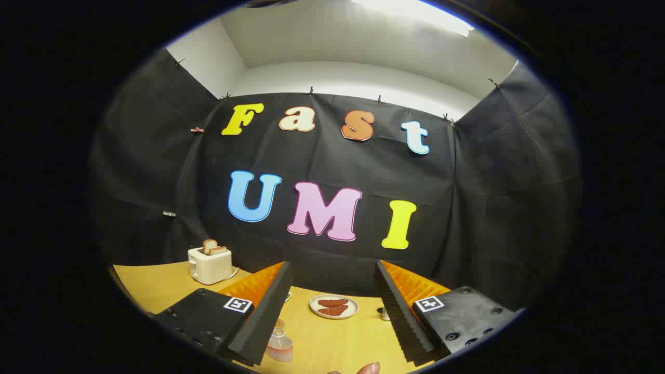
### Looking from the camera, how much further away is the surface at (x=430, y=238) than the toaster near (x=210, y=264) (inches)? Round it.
13

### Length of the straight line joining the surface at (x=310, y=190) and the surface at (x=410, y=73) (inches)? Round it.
70

